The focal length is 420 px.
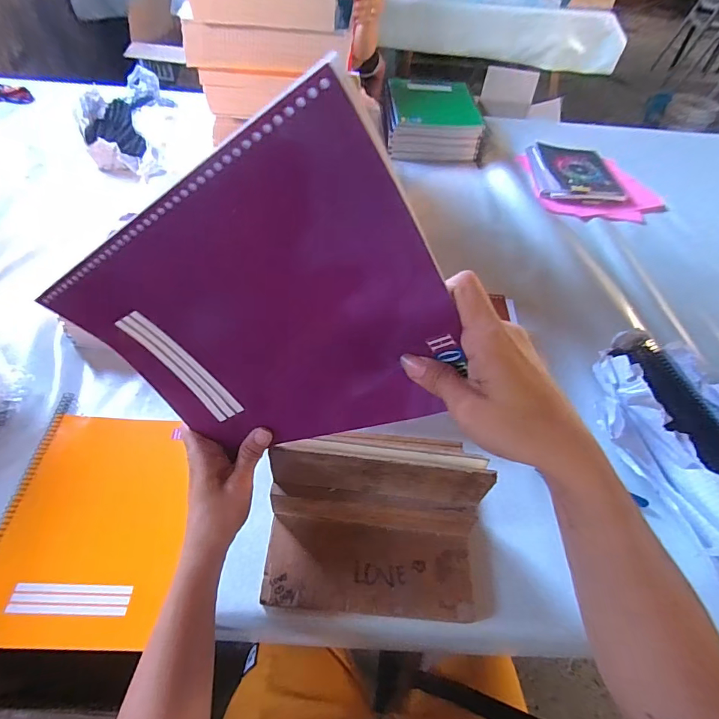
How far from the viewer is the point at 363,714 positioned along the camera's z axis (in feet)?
1.48

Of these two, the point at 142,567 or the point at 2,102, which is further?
the point at 2,102

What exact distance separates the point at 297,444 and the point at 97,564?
0.33 m

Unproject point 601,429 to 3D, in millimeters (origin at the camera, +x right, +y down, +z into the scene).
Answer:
(302, 92, 525)

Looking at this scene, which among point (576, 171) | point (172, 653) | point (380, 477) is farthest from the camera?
point (576, 171)

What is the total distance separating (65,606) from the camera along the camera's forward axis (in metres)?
0.41

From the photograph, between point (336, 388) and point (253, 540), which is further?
point (253, 540)

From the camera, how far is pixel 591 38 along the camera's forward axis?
1991mm

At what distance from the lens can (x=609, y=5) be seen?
1.90m

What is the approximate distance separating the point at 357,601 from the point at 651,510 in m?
0.36

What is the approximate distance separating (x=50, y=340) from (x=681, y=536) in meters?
0.81

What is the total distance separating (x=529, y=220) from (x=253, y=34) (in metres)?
0.57

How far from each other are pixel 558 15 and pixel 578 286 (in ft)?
6.15

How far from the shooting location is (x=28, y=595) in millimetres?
385

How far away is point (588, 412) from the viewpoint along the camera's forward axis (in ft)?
1.82

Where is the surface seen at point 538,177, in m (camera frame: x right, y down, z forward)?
(0.389, -0.388, 0.962)

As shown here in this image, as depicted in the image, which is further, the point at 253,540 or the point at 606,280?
the point at 606,280

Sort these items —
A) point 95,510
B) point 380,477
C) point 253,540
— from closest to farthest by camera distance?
point 380,477, point 253,540, point 95,510

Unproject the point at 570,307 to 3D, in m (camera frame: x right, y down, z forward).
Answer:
(0.343, -0.080, 0.702)

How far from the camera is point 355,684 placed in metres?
0.50

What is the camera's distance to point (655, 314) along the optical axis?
0.71 m

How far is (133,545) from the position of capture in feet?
1.68

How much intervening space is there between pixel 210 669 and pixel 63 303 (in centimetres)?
30.2
